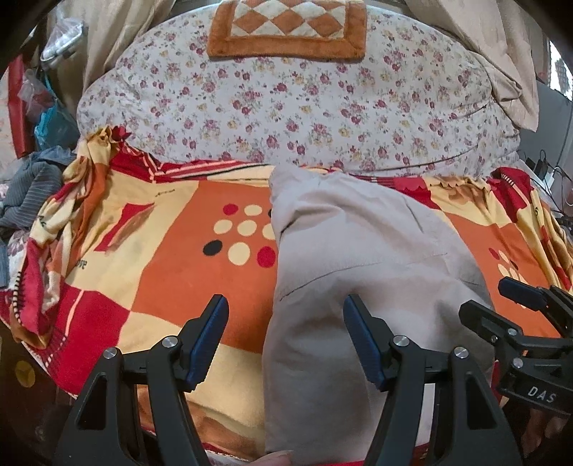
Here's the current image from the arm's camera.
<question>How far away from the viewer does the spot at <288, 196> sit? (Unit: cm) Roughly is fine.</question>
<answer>~25 cm.</answer>
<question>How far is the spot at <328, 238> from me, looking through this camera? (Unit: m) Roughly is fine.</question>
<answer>~0.20 m.</answer>
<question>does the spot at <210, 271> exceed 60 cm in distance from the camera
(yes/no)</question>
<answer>No.</answer>
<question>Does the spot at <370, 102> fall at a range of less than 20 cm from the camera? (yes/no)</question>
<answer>No.</answer>
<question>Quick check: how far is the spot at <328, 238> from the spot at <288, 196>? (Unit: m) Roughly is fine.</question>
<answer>~0.08 m.</answer>
